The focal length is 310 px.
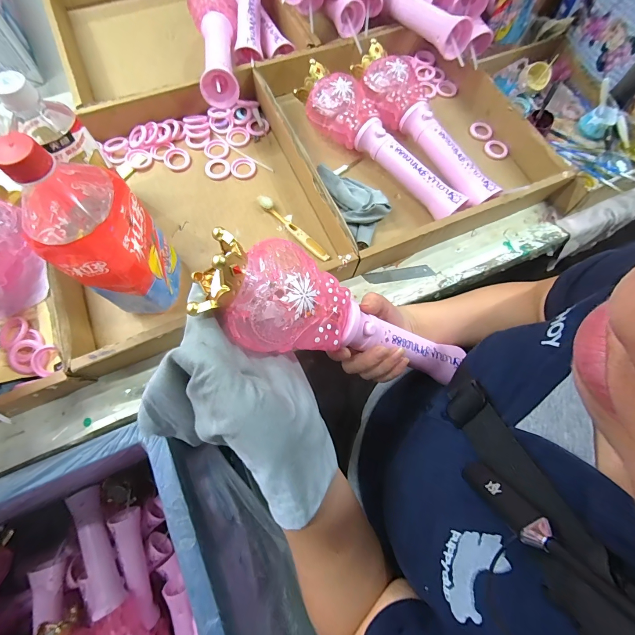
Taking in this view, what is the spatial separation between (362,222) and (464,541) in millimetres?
364

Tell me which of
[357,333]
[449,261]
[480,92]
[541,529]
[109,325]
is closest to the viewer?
[541,529]

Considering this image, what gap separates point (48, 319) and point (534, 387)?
0.473 m

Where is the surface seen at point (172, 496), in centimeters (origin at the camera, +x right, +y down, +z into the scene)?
(-15.0, 18.3, 32.3)

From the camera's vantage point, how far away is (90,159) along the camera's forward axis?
33.8 centimetres

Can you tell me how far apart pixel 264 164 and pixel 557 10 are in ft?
1.885

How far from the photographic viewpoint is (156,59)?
1.783 feet

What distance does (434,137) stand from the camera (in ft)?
1.497

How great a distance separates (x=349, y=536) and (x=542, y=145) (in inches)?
22.70

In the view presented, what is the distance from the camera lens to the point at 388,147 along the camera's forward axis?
44.2cm

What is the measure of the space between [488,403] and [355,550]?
0.506 ft

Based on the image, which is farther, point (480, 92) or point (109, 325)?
point (480, 92)

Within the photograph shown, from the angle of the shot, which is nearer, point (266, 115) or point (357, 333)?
point (357, 333)

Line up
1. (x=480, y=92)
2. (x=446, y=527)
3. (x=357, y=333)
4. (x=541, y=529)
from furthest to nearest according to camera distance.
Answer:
(x=480, y=92)
(x=357, y=333)
(x=446, y=527)
(x=541, y=529)

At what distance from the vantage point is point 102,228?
0.252 meters

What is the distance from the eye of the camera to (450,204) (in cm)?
42.3

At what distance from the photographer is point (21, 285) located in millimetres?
361

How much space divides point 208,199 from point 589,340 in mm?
478

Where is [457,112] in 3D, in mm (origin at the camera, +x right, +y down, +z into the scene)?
(246, -363, 546)

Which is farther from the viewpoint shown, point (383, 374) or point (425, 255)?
point (425, 255)

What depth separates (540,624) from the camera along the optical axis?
15.0 centimetres

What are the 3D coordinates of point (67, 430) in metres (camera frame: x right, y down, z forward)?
(-0.289, 0.129, 0.356)

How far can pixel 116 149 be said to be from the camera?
0.464 m
